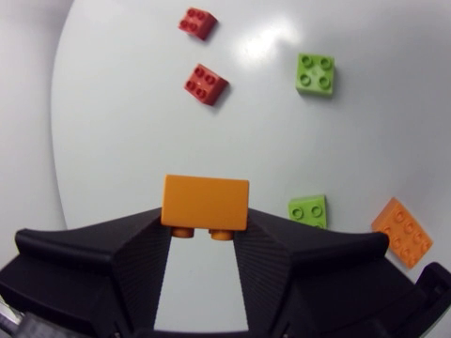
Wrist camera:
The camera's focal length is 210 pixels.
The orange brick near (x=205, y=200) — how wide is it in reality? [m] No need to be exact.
0.02 m
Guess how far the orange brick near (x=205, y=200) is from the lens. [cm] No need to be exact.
8 cm
